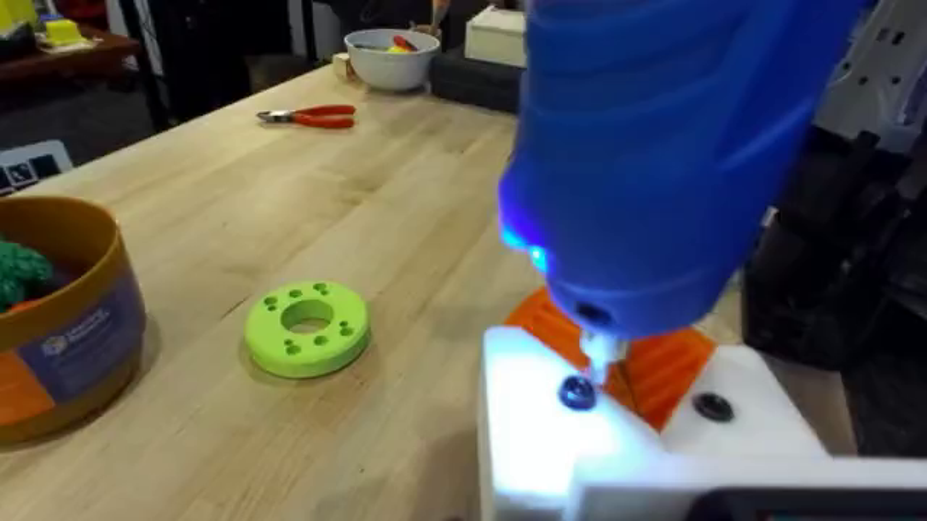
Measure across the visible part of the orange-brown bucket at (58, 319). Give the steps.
Physical size: about 14.5 cm
Edge pixels: (73, 198), (73, 423)
Apparent size = 423 - 198 = 225 px
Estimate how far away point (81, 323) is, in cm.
29.1
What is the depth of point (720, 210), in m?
0.10
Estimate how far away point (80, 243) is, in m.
0.36
